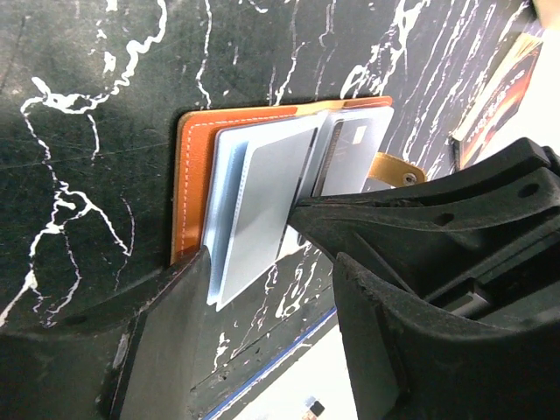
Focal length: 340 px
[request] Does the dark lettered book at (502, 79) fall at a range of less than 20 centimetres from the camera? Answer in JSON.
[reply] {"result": false}
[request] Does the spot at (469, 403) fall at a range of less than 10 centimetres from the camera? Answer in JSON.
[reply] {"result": true}
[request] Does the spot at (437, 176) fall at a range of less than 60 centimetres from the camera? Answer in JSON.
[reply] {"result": true}
